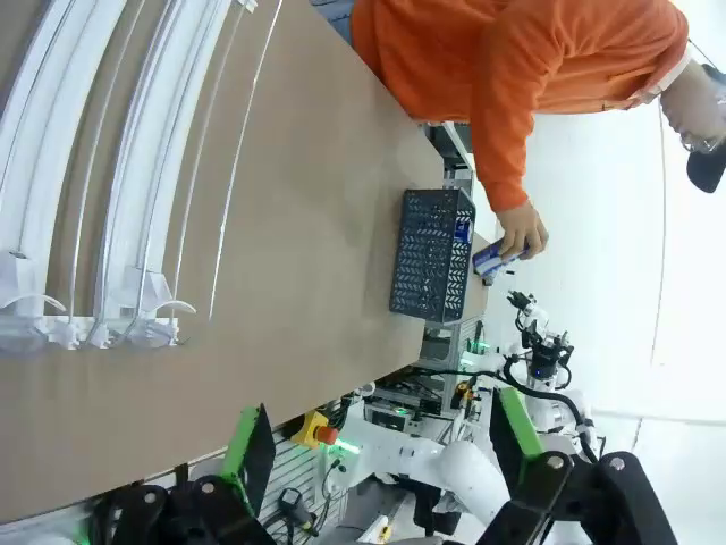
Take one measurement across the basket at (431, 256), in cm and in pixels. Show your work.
Real span: about 27.9 cm
Edge pixels: (425, 320), (441, 190)
Span in pixels = sqrt((441 - 425)^2 + (320 - 190)^2) = 131 px
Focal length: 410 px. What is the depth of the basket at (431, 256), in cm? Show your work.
Distance from the camera = focal length * real span / span in pixels = 410 * 27.9 / 131 = 87.3 cm
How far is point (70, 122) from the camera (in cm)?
23.0
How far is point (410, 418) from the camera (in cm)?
291.2
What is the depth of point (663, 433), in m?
3.577
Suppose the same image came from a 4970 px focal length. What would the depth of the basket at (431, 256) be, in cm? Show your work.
Distance from the camera = focal length * real span / span in pixels = 4970 * 27.9 / 131 = 1058.5 cm
